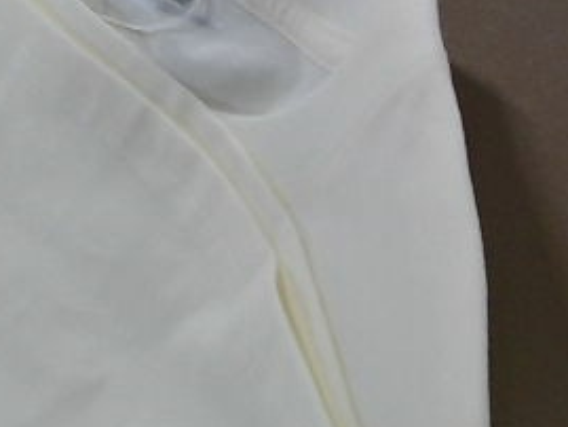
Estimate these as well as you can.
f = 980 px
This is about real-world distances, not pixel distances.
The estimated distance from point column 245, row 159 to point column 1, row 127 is 8 cm.
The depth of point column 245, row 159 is 28 cm.
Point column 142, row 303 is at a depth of 30 cm.
